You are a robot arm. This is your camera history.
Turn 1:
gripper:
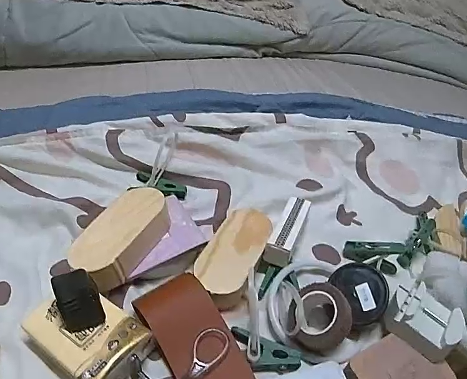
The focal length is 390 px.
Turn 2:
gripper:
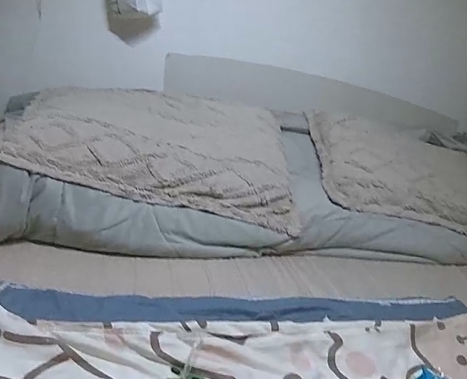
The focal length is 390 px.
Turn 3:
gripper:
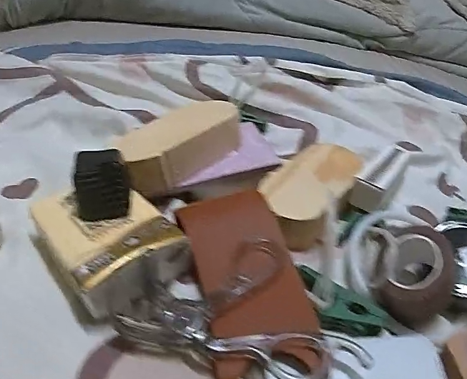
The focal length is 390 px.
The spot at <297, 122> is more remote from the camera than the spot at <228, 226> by 11.7 cm.
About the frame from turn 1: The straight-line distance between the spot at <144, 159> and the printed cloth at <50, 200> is 9.5 cm.
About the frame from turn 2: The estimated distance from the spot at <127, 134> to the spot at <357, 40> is 87.0 cm.
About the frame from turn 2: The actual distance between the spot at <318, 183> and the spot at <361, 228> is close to 16.4 cm.
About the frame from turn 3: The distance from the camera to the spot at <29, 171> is 23.7 cm.
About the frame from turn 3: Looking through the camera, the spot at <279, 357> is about 13.9 cm away.
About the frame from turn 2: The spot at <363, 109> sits 128.6 cm from the camera.
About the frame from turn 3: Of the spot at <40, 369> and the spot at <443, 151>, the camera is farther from the spot at <443, 151>.
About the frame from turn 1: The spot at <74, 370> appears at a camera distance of 18.6 cm.
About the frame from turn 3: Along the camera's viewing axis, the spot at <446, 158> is 29.3 cm out.
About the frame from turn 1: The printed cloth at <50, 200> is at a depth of 30.7 cm.
